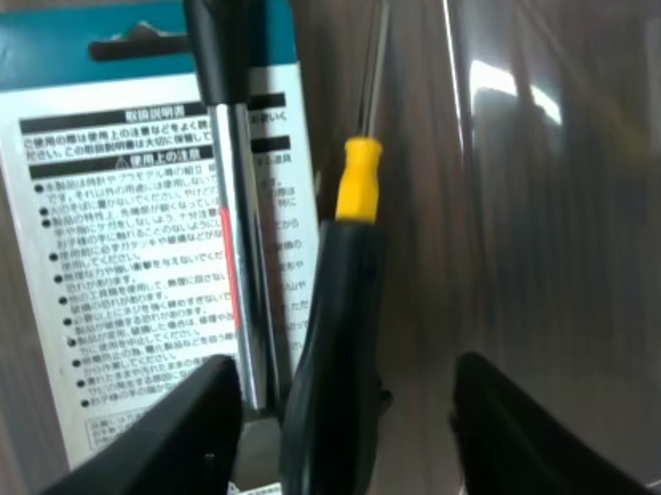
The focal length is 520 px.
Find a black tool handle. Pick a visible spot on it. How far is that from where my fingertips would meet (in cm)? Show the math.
Where the fingertips would meet: pixel (337, 395), depth: about 9.5 cm
Black tool handle: pixel (217, 45), depth: about 12.0 cm
Ahead = object depth - fingertip depth = 12.0 - 9.5 = 2.5 cm
Right of the fingertips: about -2.8 cm
Down from the fingertips: about -7.2 cm
Distance = sqrt(ahead^2 + right^2 + down^2) = sqrt(2.5^2 + (-2.8)^2 + (-7.2)^2) = 8.1 cm
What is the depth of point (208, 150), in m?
0.133
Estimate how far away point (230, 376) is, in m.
0.089
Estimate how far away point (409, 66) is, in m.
0.167
